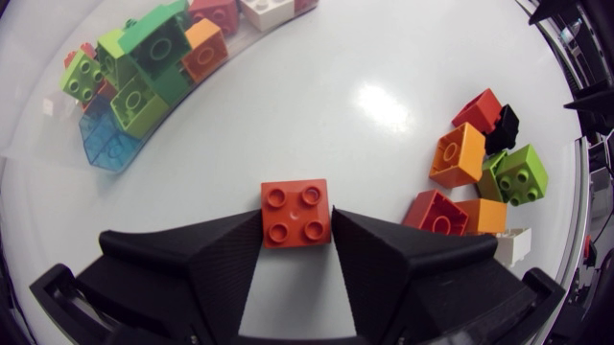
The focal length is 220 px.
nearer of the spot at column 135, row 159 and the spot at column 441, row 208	The spot at column 441, row 208
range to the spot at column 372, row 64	14.4 cm
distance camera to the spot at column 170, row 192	11.8 cm
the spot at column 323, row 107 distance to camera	13.3 cm
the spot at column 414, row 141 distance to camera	12.9 cm
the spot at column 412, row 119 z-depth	13.3 cm
